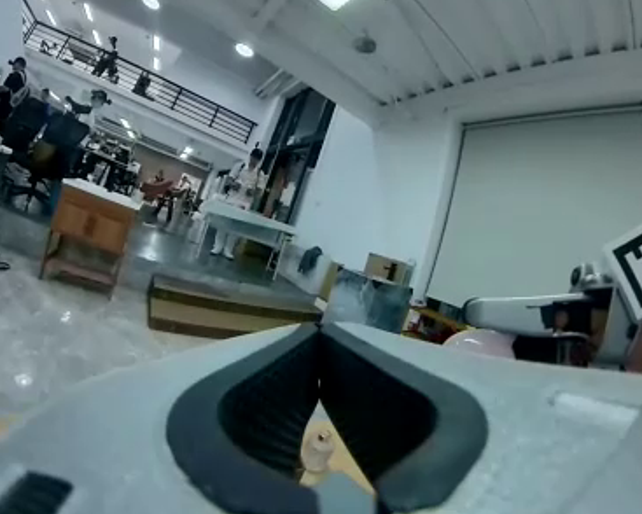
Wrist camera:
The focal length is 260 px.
**depth from camera for the spot at (118, 257)**
About 1.88 m

**What distance is the spot at (334, 299) from the camera at?**
About 2.39 m

**Give me the direct distance from the spot at (492, 172) to the spot at (118, 257).**
About 3.41 m

**Report the point-to-point distance between the spot at (149, 275) and the spot at (508, 224).**
About 3.22 m

**Distance between the spot at (334, 299) and the spot at (466, 23) please**
About 2.59 m

**Report the depth value at the spot at (508, 224).**
About 2.02 m

